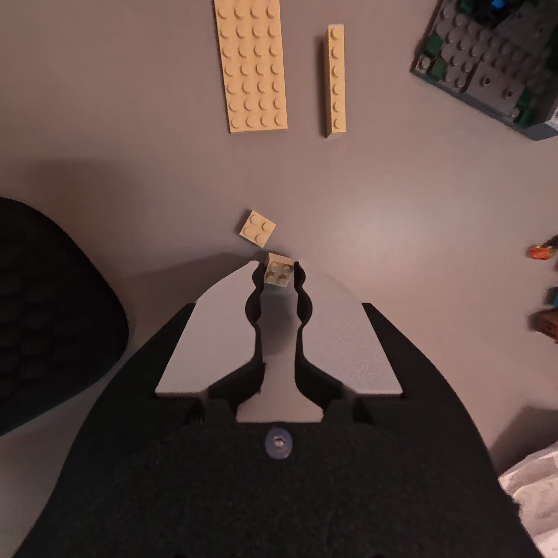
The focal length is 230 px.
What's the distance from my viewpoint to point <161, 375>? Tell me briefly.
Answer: Maybe 0.067 meters.
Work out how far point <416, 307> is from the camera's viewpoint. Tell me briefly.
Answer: Roughly 0.172 meters from the viewpoint.
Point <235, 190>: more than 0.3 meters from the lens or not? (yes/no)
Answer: no
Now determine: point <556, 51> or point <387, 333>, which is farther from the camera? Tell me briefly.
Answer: Point <556, 51>.
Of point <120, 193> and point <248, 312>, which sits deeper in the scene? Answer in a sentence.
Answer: Point <120, 193> sits farther back.
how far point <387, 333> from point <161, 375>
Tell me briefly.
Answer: About 0.073 meters, straight-line.
